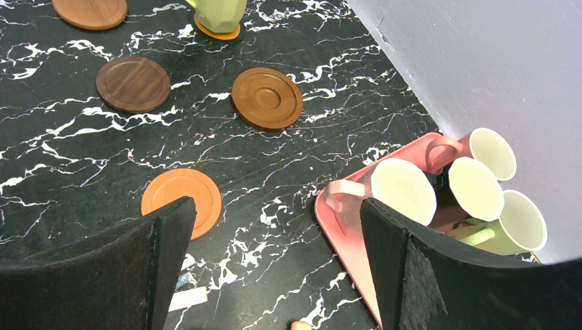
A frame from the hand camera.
[request] If the robot grabbed at the view's centre and missed the dark brown coaster at (132, 77), on which side of the dark brown coaster at (132, 77) did that attempt land, left or right?
[reply] Right.
[request] If you counted objects on each side of the photo's vertical midline, which side's count, left or right, would include the dark brown coaster at (132, 77)?
[reply] Left.
